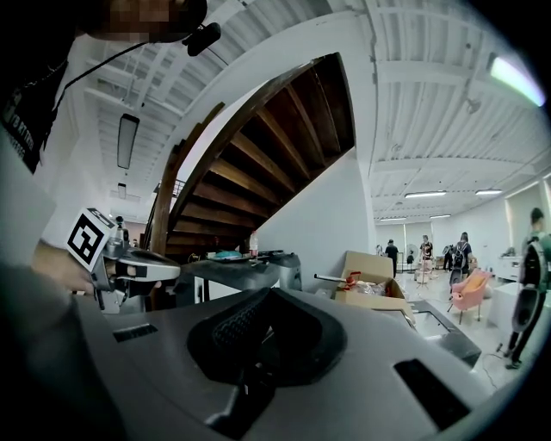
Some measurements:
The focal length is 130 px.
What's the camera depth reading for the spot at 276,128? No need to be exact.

3 feet

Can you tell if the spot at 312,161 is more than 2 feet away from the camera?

yes

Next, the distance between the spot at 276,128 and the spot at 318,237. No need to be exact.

4 feet

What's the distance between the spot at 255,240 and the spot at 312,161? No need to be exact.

4 feet

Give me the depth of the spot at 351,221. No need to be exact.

5 feet

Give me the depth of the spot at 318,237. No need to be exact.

5 feet

